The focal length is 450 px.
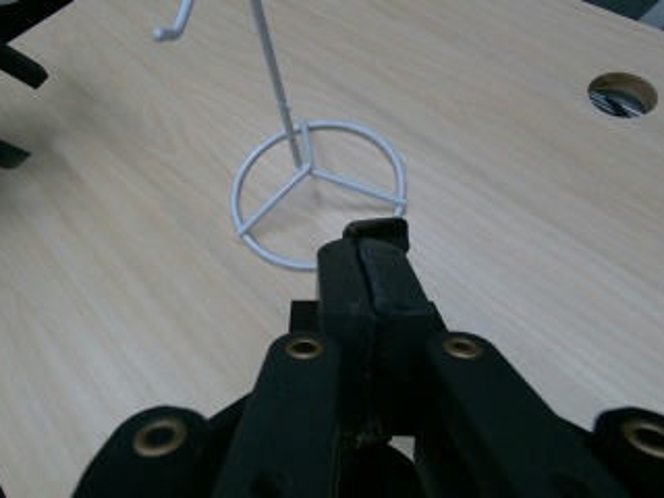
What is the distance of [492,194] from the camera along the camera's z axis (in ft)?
1.100

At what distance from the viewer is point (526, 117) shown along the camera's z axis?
363mm

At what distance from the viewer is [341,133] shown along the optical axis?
378mm

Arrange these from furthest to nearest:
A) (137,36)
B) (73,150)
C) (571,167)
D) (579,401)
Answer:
(137,36) > (73,150) > (571,167) > (579,401)

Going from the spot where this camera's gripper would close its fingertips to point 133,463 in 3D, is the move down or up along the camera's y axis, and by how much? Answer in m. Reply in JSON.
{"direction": "down", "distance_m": 0.019}

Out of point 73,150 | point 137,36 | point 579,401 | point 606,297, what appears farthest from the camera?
point 137,36

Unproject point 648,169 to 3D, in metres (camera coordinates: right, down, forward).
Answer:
(0.227, -0.057, 0.329)

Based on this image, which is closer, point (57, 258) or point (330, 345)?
point (330, 345)

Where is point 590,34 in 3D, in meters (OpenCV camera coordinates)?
(0.224, -0.186, 0.396)

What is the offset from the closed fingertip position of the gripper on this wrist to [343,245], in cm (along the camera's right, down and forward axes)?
(-0.2, -0.7, 0.9)

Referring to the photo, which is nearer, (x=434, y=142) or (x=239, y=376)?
(x=239, y=376)

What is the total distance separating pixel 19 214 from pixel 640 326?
0.478 metres

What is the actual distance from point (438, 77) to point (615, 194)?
6.65 inches

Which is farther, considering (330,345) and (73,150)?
(73,150)

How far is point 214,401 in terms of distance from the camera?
0.287m

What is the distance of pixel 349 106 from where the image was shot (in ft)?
1.283

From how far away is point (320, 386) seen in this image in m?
0.064

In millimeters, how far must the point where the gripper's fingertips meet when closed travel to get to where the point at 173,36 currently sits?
85

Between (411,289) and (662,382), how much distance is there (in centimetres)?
25.9

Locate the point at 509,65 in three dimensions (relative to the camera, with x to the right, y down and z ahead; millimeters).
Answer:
(152, -158, 390)

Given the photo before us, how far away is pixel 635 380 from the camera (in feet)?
0.876

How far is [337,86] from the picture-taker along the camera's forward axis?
40.5cm

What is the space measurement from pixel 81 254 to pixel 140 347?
0.103m

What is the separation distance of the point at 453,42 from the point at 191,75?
249mm

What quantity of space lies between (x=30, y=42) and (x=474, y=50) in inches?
19.01

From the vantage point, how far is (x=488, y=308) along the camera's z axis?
297 mm

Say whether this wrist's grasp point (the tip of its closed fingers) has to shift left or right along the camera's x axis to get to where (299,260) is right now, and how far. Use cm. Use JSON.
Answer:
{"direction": "left", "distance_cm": 2.8}
